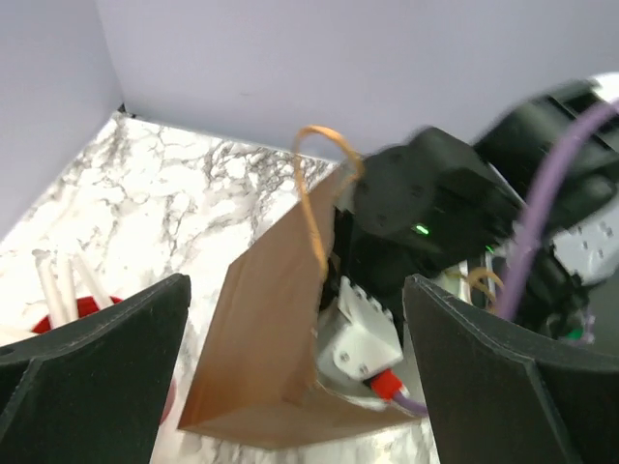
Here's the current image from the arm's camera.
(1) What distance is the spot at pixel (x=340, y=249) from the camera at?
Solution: Roughly 13.1 in.
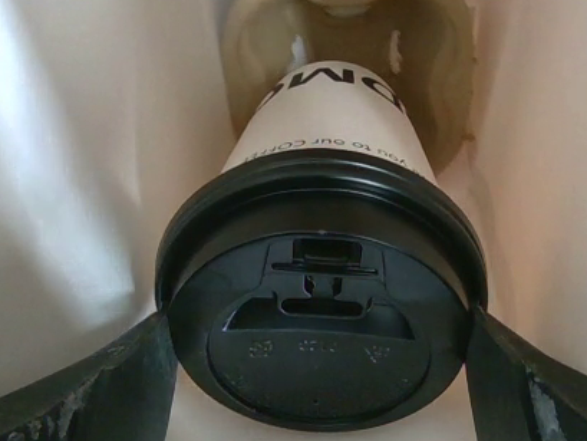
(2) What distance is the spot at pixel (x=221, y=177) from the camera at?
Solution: Roughly 5.3 in.
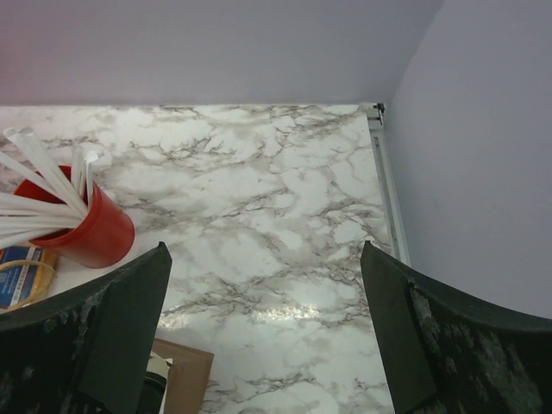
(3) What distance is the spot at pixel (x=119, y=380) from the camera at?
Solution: Roughly 4.0 in.
